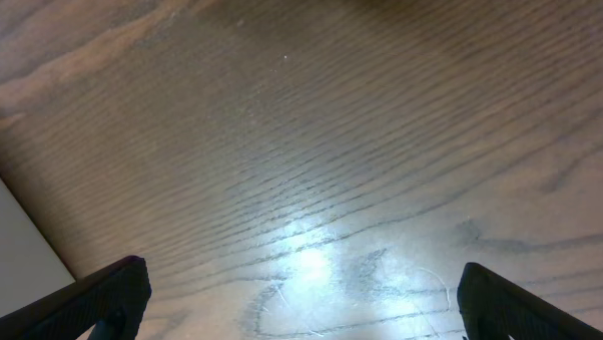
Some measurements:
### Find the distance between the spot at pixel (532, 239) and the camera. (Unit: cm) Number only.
20.0

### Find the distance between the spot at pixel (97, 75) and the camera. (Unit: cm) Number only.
20.4

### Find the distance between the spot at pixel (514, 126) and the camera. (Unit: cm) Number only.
18.2

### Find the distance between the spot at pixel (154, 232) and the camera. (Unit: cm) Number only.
23.5

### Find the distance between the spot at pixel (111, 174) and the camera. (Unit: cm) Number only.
22.5

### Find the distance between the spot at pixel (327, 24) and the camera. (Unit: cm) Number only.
17.8

